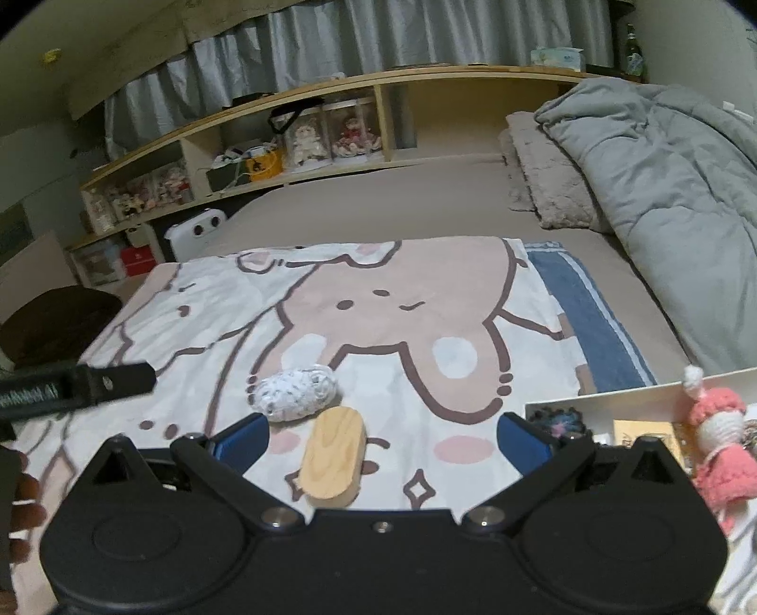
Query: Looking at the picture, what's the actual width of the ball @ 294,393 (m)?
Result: Approx. 0.048 meters.
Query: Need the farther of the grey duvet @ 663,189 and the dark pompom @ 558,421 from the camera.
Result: The grey duvet.
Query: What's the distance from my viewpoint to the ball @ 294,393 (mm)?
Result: Approx. 302 millimeters.
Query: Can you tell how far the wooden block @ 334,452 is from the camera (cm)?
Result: Approx. 26.6 centimeters.
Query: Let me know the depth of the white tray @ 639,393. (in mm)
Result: Approx. 216 millimeters.
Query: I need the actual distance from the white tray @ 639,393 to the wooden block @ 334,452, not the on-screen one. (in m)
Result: Approx. 0.245 meters.
